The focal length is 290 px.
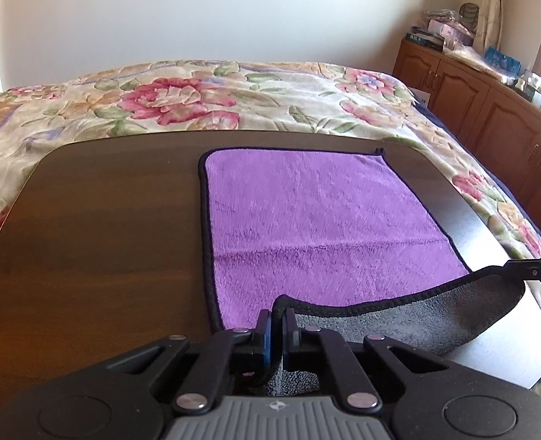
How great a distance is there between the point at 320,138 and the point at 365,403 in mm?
433

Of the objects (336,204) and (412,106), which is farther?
(412,106)

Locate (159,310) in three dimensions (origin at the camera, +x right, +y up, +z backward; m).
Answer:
(-0.083, -0.065, -0.197)

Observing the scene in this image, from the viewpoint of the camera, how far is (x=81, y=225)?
0.810 ft

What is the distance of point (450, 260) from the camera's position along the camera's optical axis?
0.919ft

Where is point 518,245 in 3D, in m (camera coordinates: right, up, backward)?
(0.424, -0.031, -0.360)

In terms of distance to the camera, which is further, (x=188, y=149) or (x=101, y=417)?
(x=188, y=149)

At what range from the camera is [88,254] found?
0.732 feet

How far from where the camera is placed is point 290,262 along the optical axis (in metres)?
0.244

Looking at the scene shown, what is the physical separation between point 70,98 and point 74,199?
1.541ft

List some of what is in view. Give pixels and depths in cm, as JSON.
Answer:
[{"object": "dark wooden table", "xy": [94, 233], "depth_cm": 24.2}, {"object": "floral bedspread", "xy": [183, 93], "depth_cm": 58.1}, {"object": "purple towel", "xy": [315, 221], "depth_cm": 28.8}]

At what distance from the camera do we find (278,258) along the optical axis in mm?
245

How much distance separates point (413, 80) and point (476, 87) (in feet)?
1.588

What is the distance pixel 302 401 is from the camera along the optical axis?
56 millimetres

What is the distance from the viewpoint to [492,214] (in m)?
0.390

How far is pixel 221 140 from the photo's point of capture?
39.8 cm

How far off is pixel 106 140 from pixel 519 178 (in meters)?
1.364

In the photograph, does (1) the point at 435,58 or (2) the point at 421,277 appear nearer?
(2) the point at 421,277
